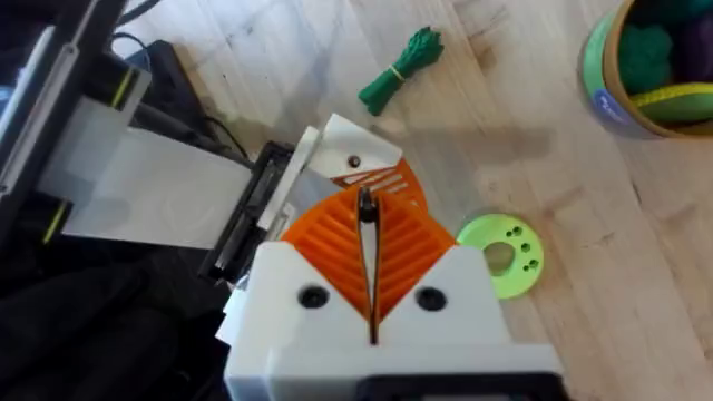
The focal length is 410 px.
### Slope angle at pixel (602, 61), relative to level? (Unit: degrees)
87

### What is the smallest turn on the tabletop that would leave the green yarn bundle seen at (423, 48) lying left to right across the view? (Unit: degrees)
45

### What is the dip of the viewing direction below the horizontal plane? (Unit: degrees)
77

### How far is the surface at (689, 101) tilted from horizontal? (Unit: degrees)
44

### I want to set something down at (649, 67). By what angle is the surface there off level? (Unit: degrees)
22

